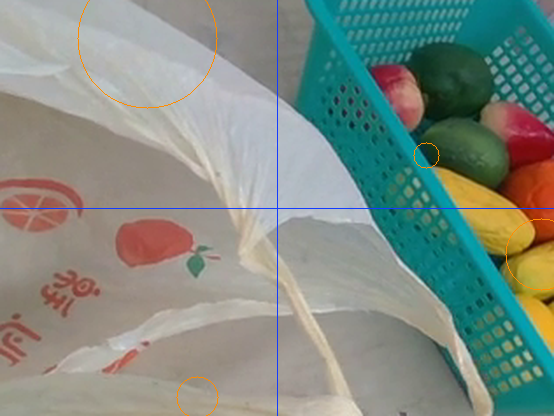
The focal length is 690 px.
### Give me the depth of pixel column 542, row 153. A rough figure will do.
About 57 centimetres.

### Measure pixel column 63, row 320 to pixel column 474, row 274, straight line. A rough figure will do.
About 23 centimetres.

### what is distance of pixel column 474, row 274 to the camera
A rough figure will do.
About 40 centimetres.

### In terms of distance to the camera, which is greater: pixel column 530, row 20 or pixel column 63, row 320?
Pixel column 530, row 20.

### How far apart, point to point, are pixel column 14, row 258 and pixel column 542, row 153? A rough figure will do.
About 42 centimetres.

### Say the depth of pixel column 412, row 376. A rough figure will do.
About 45 centimetres.

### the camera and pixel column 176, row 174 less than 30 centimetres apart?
No.

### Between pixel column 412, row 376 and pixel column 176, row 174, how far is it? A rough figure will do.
About 21 centimetres.

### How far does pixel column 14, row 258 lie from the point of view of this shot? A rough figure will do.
About 38 centimetres.

